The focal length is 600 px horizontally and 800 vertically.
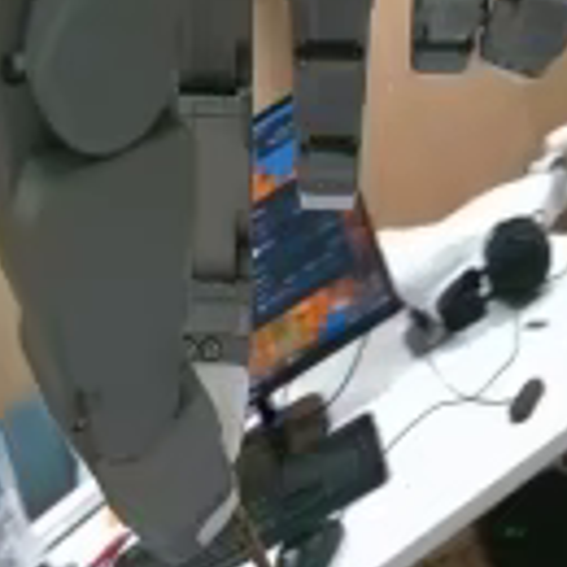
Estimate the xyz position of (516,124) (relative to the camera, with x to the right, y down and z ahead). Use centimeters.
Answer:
(104.8, -53.9, 266.1)

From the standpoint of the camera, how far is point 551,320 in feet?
2.942

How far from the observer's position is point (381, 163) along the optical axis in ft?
8.260

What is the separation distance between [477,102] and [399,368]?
6.031ft

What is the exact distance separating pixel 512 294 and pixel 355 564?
485mm

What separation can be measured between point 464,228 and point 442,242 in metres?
0.054

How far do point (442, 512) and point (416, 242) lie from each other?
50.5 cm

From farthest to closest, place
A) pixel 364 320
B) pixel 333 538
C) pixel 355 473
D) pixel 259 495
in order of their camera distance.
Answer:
pixel 364 320 > pixel 259 495 > pixel 355 473 > pixel 333 538

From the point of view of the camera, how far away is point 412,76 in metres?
2.534

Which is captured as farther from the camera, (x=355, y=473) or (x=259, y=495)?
(x=259, y=495)

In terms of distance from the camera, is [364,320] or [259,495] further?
[364,320]

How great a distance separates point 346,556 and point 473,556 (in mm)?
1228

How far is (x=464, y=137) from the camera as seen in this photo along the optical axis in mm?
2597

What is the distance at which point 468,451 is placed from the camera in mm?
735

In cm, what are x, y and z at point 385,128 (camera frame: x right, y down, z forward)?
(43.2, -49.3, 251.5)

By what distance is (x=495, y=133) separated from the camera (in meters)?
2.632

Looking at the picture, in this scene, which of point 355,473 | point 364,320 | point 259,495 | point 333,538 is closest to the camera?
point 333,538

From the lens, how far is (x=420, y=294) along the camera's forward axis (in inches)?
43.26

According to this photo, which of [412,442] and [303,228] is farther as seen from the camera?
[303,228]

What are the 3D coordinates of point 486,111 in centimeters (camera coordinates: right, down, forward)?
(89.5, -57.4, 261.9)

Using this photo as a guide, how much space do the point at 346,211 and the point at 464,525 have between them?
0.454 meters

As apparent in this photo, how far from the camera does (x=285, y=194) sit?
1.002 meters

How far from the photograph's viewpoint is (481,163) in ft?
8.602
